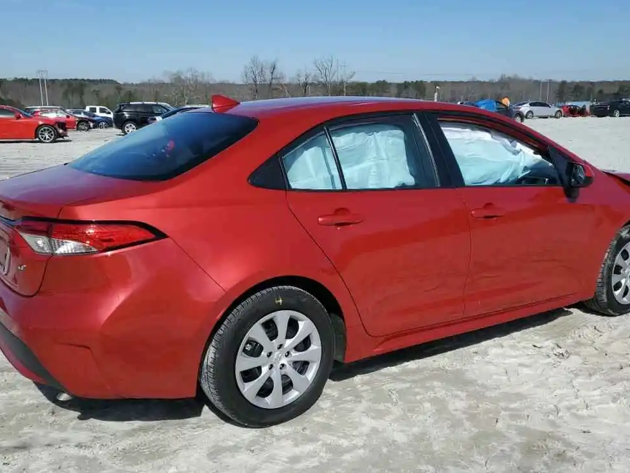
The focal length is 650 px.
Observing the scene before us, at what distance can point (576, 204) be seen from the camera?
14.4 feet

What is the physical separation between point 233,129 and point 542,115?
55.9m

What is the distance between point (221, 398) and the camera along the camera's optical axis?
3.08 m

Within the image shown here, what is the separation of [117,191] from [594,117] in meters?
56.6

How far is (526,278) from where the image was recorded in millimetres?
4165

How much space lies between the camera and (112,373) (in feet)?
9.49

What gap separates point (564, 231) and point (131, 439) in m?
3.01

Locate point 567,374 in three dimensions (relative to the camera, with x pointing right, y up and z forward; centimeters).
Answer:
(155, -85, 393)

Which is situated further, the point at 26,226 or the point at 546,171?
the point at 546,171

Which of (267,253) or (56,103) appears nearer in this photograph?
(267,253)

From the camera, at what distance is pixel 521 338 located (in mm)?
4512

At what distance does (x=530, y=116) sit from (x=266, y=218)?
54.0 meters

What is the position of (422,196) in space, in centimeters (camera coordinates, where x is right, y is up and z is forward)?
(61, 23, 368)

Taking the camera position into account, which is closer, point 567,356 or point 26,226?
point 26,226

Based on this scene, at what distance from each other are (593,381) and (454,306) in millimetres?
952

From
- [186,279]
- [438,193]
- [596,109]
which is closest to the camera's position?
[186,279]

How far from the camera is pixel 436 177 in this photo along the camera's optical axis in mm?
3782

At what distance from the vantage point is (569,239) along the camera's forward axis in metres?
4.36

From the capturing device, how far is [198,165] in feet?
10.3

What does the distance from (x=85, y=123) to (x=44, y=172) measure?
38032 mm

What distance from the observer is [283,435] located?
127 inches

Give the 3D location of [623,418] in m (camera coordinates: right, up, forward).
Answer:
(1.65, -0.97, 3.39)

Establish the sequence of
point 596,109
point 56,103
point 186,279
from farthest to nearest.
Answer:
point 56,103
point 596,109
point 186,279
